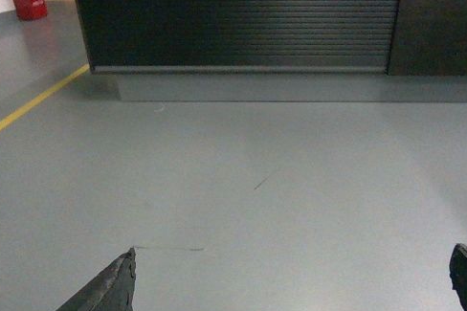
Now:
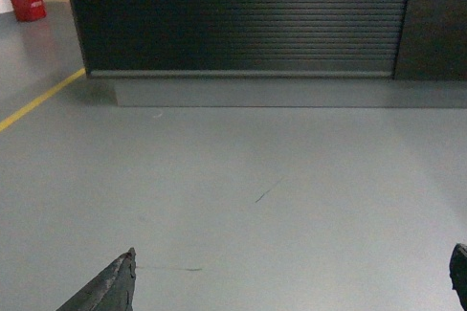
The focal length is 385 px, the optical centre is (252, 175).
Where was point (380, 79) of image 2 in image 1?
[374, 74]
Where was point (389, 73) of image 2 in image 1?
[383, 68]
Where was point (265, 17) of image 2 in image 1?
[264, 14]
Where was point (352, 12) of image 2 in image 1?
[348, 9]
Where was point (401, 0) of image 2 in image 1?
out of view
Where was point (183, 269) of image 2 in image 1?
[185, 251]
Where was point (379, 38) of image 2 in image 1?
[374, 34]
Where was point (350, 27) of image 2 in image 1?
[346, 23]
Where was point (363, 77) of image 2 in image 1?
[359, 72]
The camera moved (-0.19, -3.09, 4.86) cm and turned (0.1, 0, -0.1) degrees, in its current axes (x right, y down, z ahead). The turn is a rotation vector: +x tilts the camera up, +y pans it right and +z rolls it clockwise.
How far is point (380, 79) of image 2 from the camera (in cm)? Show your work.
Same point in image 1: (374, 74)
Lens distortion: small
Corrected for the turn = (374, 74) rotated by (-0.1, 0, 0.1) degrees = (374, 75)
Parallax in x = 374 - 380 = -6 px, too small to triangulate
Estimated depth ~ 163.9 cm
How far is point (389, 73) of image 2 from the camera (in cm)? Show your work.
Same point in image 1: (383, 68)
Lens distortion: small
Corrected for the turn = (383, 68) rotated by (-0.1, 0, 0.1) degrees = (383, 69)
Parallax in x = 383 - 389 = -6 px, too small to triangulate
Estimated depth ~ 161.2 cm
